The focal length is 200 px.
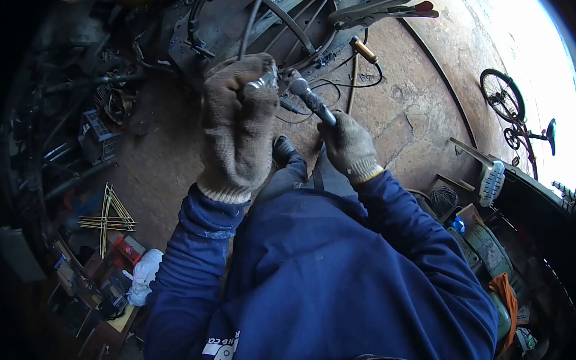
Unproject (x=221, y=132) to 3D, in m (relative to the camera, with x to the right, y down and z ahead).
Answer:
(-0.054, -0.039, 0.153)

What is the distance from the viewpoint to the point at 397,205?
0.313 meters

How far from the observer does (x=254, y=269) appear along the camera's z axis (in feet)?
0.792

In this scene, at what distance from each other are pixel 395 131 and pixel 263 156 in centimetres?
120.1

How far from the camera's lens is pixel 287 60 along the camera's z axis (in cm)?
28.4

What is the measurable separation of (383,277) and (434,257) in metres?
0.124

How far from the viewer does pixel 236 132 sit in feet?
0.508

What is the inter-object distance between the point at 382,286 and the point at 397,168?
47.05 inches

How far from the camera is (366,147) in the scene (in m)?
0.331

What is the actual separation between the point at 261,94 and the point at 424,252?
0.315m

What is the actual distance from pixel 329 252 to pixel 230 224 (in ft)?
0.412

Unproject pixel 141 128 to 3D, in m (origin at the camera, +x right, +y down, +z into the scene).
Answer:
(-1.046, -0.375, 1.088)

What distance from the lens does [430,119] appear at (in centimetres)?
101.9

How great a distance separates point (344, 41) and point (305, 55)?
0.234ft

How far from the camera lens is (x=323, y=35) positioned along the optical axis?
0.258 meters

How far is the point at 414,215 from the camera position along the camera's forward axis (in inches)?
11.60

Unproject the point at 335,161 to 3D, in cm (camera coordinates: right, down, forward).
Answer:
(8.5, -3.3, 34.5)

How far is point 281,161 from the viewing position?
1.169 meters
